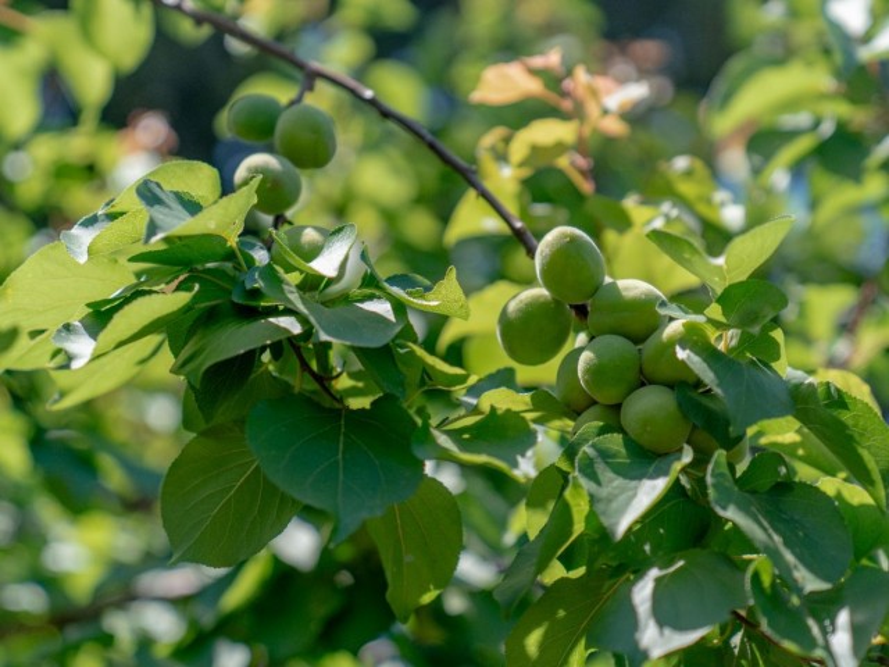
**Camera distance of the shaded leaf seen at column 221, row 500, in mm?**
I'd estimate 619mm.

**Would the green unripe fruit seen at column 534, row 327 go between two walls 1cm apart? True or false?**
False.

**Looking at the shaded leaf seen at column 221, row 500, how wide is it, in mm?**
About 55mm across.

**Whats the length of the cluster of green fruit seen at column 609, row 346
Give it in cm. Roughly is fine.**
Best guess, 10cm.

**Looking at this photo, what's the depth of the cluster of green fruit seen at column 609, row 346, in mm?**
602mm.

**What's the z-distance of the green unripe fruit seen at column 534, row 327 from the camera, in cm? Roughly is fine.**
It's roughly 65cm from the lens.

